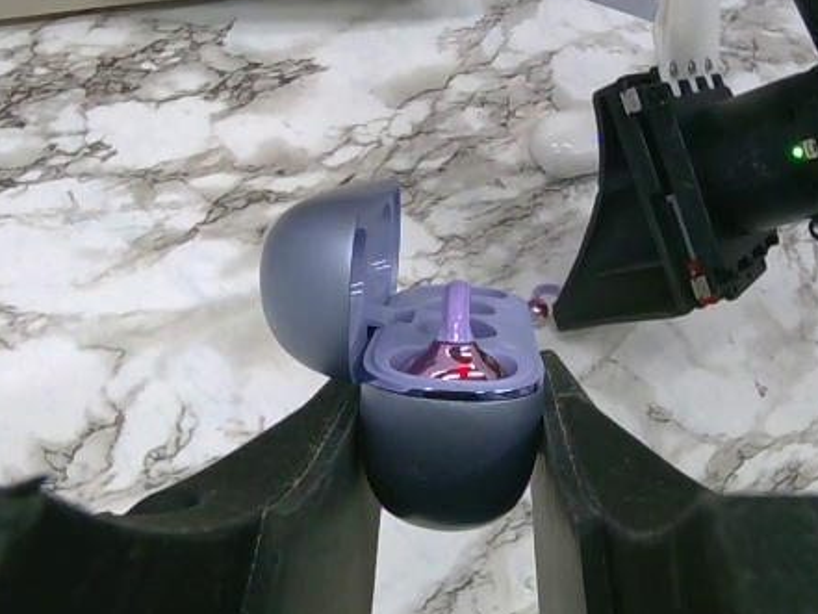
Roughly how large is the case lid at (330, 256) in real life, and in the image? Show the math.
Physical size ≈ 3.0 cm
Edges: (330, 191), (330, 377)
Size in pixels = 377 − 191 = 186 px
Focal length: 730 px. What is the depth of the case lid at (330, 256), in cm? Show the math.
Distance = focal length × physical size ÷ size in pixels = 730 × 3.0 ÷ 186 = 11.8 cm
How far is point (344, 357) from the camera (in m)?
0.114
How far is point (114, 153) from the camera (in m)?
0.347
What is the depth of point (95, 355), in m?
0.302
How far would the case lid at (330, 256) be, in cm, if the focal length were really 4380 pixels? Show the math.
Distance = focal length × physical size ÷ size in pixels = 4380 × 3.0 ÷ 186 = 70.6 cm
